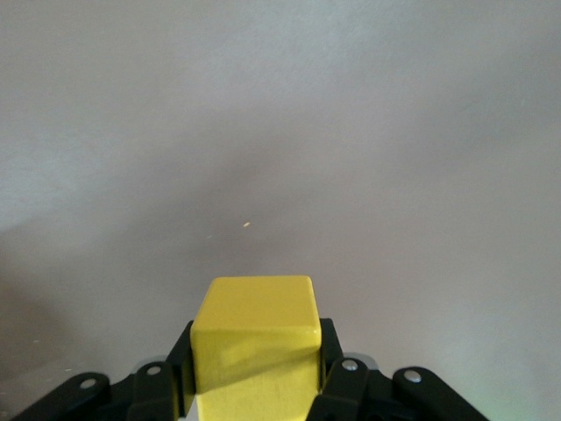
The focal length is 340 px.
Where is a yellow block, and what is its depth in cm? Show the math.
Location: (256, 331)
Edge pixels: (193, 348), (319, 348)
Apparent size = 319 − 193 = 126 px
Physical size ≈ 4.9 cm
Distance = focal length × physical size ÷ apparent size = 340 × 4.9 ÷ 126 = 13.2 cm
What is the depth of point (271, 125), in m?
0.34
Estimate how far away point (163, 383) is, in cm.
10.6
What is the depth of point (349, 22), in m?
0.31
